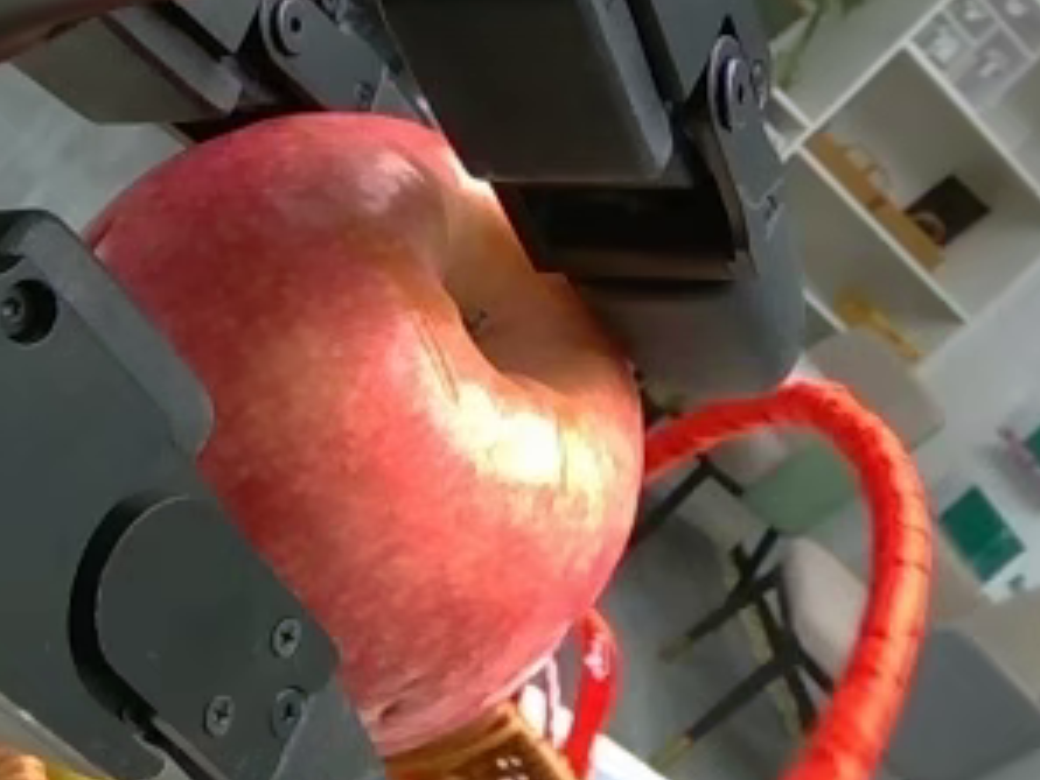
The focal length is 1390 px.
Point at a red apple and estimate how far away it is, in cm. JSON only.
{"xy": [425, 438], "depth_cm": 13.6}
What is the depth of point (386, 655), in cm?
13.3
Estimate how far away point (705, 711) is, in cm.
287.9
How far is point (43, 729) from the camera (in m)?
0.095
